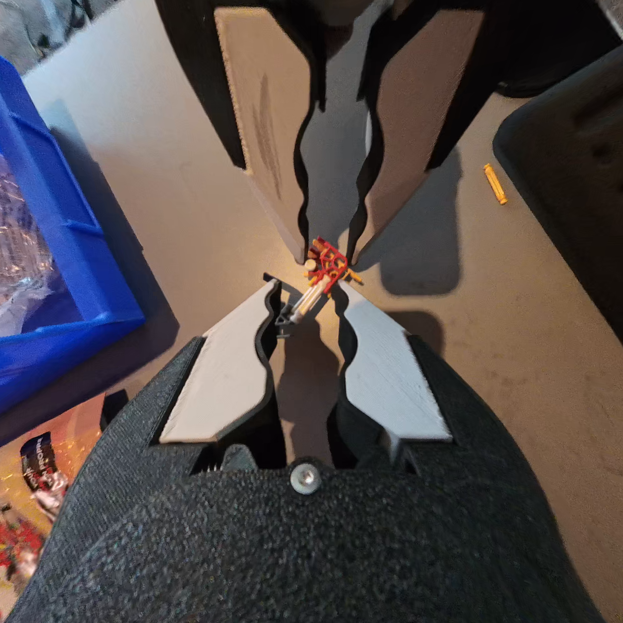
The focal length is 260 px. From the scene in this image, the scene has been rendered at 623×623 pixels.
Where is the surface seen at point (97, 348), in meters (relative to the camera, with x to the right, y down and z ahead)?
(-0.154, 0.027, 0.188)

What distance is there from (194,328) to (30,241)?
113 mm

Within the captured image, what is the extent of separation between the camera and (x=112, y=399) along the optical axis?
200 millimetres

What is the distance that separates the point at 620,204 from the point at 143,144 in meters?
0.301

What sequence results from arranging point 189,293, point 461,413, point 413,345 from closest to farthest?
1. point 461,413
2. point 413,345
3. point 189,293

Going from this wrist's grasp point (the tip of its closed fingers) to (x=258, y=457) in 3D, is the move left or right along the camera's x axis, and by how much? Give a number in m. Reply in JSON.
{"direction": "left", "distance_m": 0.037}

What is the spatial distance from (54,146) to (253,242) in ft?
0.471

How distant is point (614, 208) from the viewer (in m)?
0.134

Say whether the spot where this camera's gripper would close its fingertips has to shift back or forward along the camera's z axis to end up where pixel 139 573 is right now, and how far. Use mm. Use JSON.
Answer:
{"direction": "back", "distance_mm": 112}

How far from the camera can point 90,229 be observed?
16.1cm

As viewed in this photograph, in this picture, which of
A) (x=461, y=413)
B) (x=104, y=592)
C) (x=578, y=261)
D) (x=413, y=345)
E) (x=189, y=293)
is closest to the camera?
(x=104, y=592)

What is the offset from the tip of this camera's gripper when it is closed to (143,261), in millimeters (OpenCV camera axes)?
(-127, -22, 46)

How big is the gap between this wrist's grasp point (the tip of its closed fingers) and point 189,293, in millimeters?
98

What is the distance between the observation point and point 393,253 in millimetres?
170

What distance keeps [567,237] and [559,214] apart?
1.3 cm

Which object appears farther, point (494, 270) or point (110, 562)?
point (494, 270)

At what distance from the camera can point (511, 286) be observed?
0.159 meters

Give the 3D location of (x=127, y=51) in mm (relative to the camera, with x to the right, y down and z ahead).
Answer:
(-141, -198, 199)

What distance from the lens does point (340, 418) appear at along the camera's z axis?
0.076 m

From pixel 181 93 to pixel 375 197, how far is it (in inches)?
7.37

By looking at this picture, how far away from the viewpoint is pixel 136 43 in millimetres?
198

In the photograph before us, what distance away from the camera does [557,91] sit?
0.140 meters

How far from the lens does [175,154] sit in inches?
7.62

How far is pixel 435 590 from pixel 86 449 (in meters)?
0.223

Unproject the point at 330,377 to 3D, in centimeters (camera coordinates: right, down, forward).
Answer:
(1.3, 4.4, 17.6)

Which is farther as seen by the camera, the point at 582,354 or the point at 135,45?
the point at 135,45
